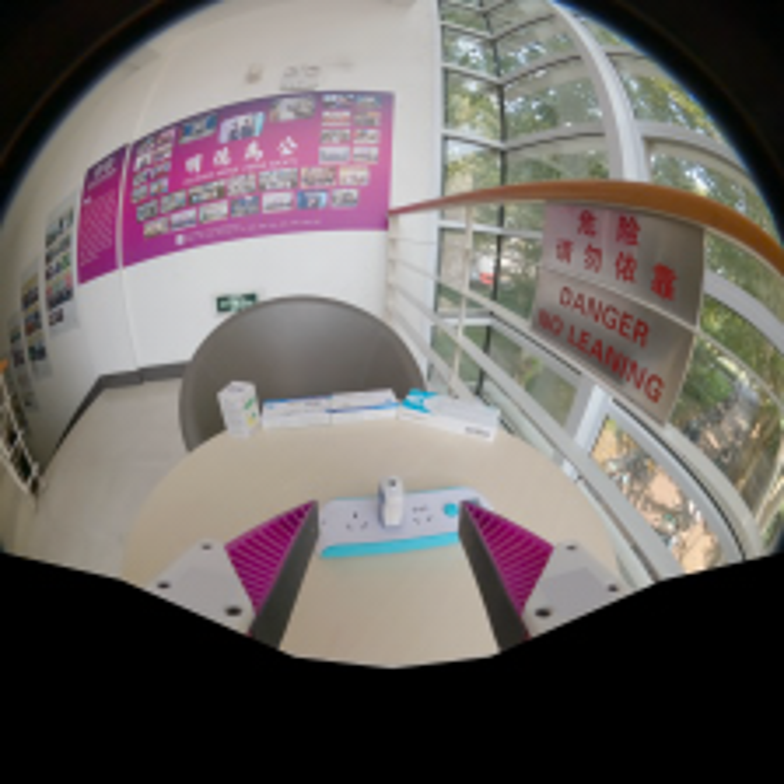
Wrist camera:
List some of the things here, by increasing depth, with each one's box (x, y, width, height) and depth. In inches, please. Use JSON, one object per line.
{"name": "white plug adapter", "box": [378, 476, 28, 52], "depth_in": 10.3}
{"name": "white power strip", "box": [315, 486, 175, 70], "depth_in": 11.0}
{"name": "small white box", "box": [217, 382, 42, 56], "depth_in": 16.1}
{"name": "small white box", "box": [399, 388, 101, 53], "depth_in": 18.4}
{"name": "small white box", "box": [262, 396, 67, 31], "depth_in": 19.1}
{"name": "small white box", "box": [329, 388, 70, 36], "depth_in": 19.7}
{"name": "gray chair", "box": [178, 298, 246, 154], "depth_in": 41.1}
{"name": "green exit sign", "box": [217, 294, 42, 21], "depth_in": 77.9}

